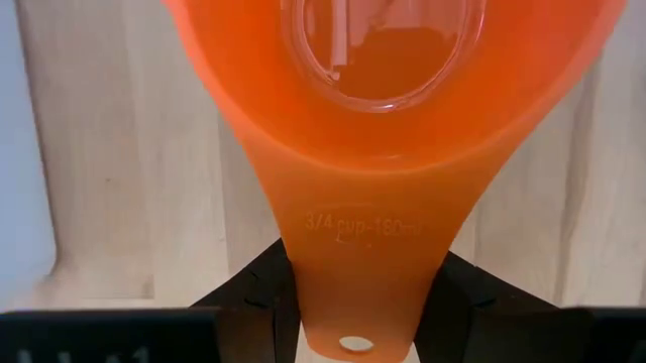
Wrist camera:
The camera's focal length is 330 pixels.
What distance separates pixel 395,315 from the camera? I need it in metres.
0.08 m
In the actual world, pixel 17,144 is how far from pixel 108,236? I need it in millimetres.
63 mm
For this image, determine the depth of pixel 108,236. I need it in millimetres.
184 mm
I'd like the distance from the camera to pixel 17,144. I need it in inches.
6 in
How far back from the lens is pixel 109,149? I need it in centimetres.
18 cm
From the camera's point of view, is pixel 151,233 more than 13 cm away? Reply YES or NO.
YES
